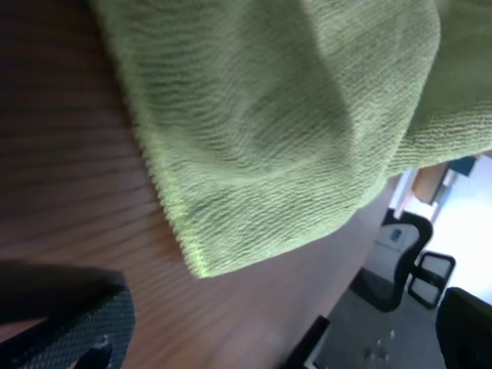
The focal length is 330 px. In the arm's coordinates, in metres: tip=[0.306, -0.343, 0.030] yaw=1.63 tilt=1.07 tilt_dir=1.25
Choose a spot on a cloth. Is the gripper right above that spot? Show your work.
Cloth: pixel (275, 90)
Going straight down, the gripper lands at: (193, 253)
Error right in the image ≈ 0.037 m
Error up in the image ≈ 0.043 m
Image right, in the arm's axes = (cos(yaw), sin(yaw)) = (cos(1.63), sin(1.63)) = (-0.059, 0.998)
Image up, in the arm's axes = (-sin(yaw), cos(yaw)) = (-0.998, -0.059)
Move = error right × image right + error up × image up = 0.037 × (-0.059, 0.998) + 0.043 × (-0.998, -0.059) = (-0.045, 0.034) m
Goal = tip + move = (0.306, -0.343) + (-0.045, 0.034) = (0.261, -0.309) m
Length of the move = √((-0.045)² + 0.034²) = 0.056 m
Lined up (within 0.02 m)? 0.056 ≥ 0.02, so no
